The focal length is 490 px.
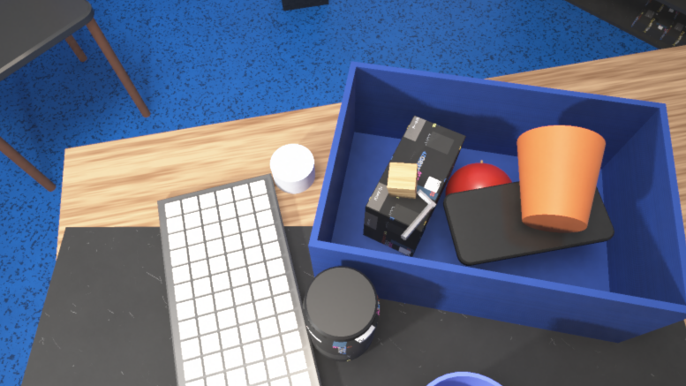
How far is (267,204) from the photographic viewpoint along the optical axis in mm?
531

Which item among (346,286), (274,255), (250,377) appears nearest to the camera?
(346,286)

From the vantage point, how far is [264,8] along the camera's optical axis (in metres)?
1.886

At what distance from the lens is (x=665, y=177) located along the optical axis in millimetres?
433

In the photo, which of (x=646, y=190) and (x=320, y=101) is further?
(x=320, y=101)

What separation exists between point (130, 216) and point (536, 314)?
0.434 meters

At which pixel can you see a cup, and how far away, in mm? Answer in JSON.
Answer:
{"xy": [558, 177], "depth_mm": 411}

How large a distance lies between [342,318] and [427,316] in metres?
0.141

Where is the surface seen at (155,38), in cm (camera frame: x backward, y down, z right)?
(-182.0, -58.5, -70.9)

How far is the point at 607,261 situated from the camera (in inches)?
20.27

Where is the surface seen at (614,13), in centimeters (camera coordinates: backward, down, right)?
(-184.1, -67.5, 101.9)

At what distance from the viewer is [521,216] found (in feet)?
1.503

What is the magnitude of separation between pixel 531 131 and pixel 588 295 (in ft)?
0.480

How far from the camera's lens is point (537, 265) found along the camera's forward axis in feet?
1.685

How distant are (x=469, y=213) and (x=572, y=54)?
1.578 metres

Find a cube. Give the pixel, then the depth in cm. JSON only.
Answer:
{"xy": [403, 180], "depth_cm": 44.0}

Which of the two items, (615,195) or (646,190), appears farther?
(615,195)

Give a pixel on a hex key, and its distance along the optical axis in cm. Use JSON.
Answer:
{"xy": [420, 215], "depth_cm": 44.3}

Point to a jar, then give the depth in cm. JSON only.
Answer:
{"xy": [341, 313], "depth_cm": 38.6}

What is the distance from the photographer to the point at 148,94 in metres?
1.700

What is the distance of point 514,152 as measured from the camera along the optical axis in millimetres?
566
